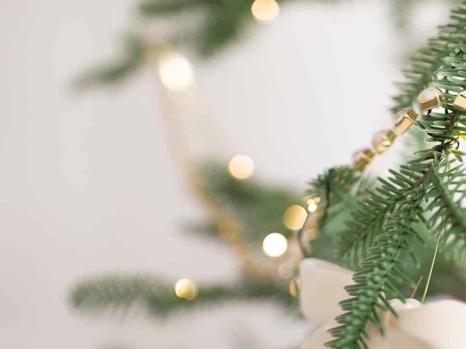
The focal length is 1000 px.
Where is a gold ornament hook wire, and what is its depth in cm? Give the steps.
Pixel: (431, 268)
Edge pixels: (422, 303), (441, 230)
Apparent span = √((441 − 422)² + (303 − 230)²) = 75 px
Actual span ≈ 3.8 cm
Distance = focal length × actual span ÷ apparent span = 1000 × 3.8 ÷ 75 = 50.7 cm
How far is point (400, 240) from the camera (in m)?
0.44
